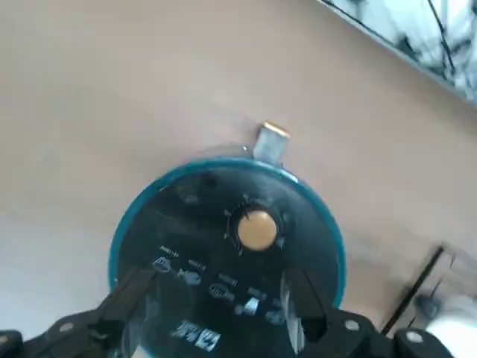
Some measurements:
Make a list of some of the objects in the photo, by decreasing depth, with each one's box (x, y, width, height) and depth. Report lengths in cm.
black metal wire rack: [382, 245, 95, 90], 52.9 cm
teal round kitchen appliance: [109, 123, 237, 235], 24.6 cm

